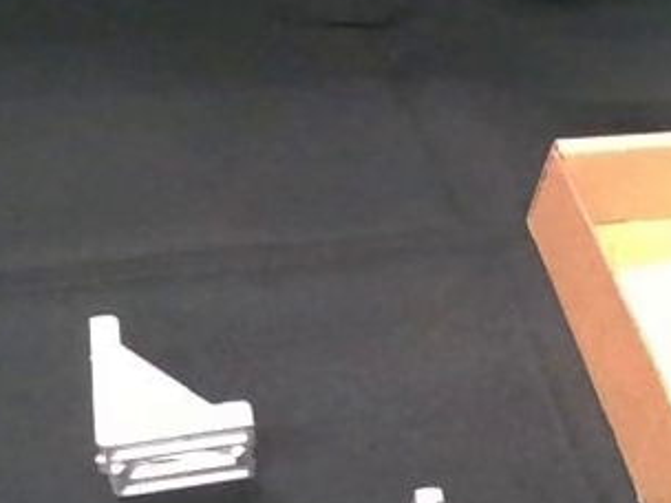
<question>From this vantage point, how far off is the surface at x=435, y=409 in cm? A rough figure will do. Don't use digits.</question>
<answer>Twenty-seven centimetres</answer>
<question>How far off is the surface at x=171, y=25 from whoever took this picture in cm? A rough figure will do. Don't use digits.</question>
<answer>Thirty-eight centimetres</answer>
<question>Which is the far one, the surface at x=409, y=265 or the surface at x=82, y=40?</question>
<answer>The surface at x=82, y=40</answer>
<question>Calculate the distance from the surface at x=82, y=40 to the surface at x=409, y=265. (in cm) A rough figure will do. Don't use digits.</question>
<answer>Seventeen centimetres</answer>
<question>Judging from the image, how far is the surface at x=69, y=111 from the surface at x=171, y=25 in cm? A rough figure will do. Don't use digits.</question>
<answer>Seven centimetres</answer>
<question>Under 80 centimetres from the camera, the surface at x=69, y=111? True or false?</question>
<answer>True</answer>
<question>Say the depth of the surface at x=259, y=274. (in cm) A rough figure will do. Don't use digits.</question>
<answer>Thirty centimetres</answer>
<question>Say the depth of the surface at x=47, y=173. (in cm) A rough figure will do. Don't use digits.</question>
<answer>Thirty-two centimetres</answer>
